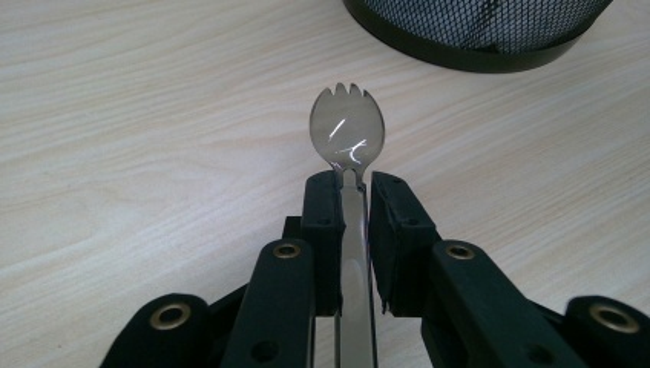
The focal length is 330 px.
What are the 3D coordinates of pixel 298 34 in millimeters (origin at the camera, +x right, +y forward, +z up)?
(-18, 233, 105)

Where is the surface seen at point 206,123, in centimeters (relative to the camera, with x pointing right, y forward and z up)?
(-6.6, 18.7, 3.4)

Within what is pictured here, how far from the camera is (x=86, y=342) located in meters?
0.13

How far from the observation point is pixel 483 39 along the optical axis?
200 millimetres

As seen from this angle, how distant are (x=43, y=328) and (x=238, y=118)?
12.8 cm

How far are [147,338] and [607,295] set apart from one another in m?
0.19

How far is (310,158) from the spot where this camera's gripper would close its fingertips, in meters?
0.07

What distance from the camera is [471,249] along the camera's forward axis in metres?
0.07

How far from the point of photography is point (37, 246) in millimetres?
146

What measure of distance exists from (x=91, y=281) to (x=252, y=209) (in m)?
0.07

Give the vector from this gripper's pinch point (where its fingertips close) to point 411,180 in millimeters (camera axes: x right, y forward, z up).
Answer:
(36, 63, 8)

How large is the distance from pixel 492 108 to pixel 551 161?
0.05m

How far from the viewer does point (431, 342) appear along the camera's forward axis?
73 millimetres

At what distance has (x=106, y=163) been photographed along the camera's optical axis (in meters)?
0.17

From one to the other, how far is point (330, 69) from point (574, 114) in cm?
15.7

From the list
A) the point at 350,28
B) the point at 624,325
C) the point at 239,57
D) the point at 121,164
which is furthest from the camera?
the point at 350,28

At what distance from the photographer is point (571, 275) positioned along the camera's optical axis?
6.05 inches

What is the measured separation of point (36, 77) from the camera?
199mm

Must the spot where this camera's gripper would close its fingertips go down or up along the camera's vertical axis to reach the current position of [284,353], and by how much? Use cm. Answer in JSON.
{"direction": "down", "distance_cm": 1.8}

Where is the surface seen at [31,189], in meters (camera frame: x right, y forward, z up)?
(-0.142, 0.160, -0.003)

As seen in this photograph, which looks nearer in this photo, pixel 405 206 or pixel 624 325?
pixel 624 325

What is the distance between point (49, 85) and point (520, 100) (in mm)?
290

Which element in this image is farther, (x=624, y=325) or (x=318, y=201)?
(x=318, y=201)

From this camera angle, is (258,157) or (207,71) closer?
(258,157)

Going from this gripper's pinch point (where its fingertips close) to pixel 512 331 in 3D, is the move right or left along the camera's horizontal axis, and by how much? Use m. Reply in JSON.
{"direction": "right", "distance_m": 0.018}

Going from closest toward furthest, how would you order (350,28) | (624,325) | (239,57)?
(624,325)
(239,57)
(350,28)

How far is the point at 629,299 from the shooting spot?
0.15 m
